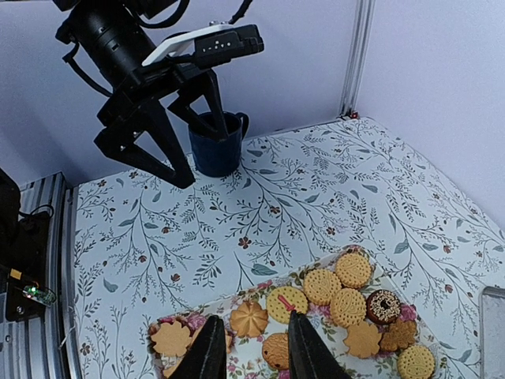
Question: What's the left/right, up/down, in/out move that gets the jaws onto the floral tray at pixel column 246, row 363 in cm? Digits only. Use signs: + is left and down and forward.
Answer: (1, 18, 8)

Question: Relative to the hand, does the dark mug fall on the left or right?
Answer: left

